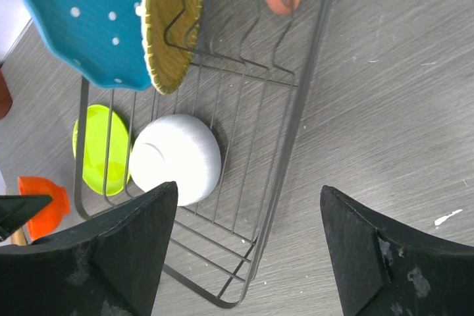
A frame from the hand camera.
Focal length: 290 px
Which is nearer to the fingers' tips: the lime-green plate at column 98, row 111 or the blue white-dotted plate at column 89, row 29? Answer: The blue white-dotted plate.
How far to go forward till I'm level with the dish rack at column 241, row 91? Answer in centimetres. Answer: 20.6 centimeters.
Does the dish rack lie on the left-hand or right-hand side of the gripper? Answer: Left.
